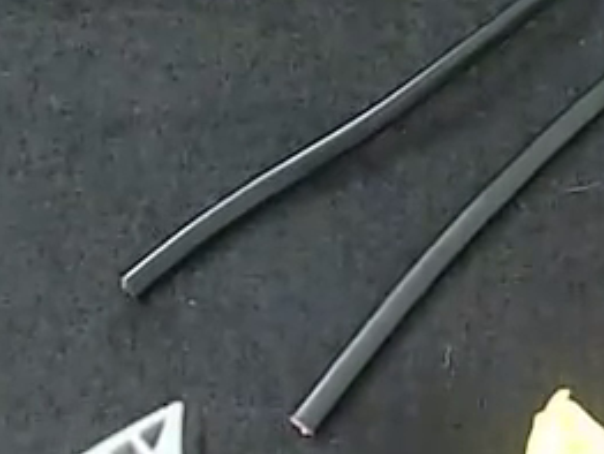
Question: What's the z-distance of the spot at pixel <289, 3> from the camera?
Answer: Somewhere near 20.5 centimeters.

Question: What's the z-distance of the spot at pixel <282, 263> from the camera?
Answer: Somewhere near 18.6 centimeters.

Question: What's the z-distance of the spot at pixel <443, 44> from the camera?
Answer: Somewhere near 20.1 centimeters.

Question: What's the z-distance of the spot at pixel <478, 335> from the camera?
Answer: Somewhere near 18.1 centimeters.

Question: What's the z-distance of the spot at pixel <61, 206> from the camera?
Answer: Somewhere near 19.2 centimeters.

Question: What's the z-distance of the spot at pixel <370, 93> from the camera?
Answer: Somewhere near 19.8 centimeters.

